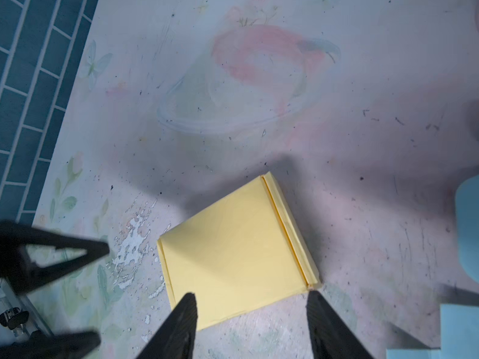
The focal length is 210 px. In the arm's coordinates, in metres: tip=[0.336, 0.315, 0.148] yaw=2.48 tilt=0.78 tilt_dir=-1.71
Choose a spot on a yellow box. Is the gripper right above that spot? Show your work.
Yellow box: at (234, 256)
Where the gripper would land: (293, 268)
Offset right in the image ~ -0.057 m
Offset up in the image ~ 0.006 m
Image right, in the arm's axes = (cos(yaw), sin(yaw)) = (cos(2.48), sin(2.48)) = (-0.789, 0.614)
Image up, in the arm's axes = (-sin(yaw), cos(yaw)) = (-0.614, -0.789)
Move = offset right * image right + offset up * image up = -0.057 * (-0.789, 0.614) + 0.006 * (-0.614, -0.789) = (0.041, -0.040) m
Goal = tip + move = (0.336, 0.315) + (0.041, -0.040) = (0.377, 0.275) m
Length of the move = sqrt(0.041**2 + (-0.040)**2) = 0.057 m
Lined up (within 0.02 m)? 0.057 >= 0.02, so no
